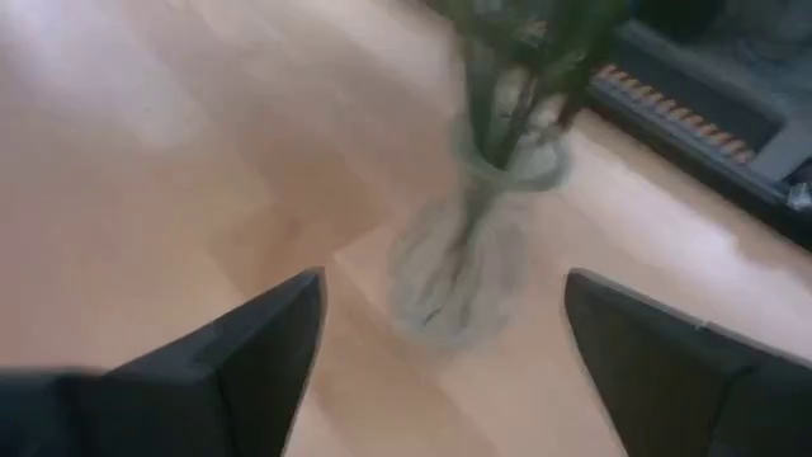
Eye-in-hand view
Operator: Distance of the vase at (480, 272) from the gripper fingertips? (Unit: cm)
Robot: 12.9
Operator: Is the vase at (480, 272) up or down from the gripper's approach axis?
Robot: down
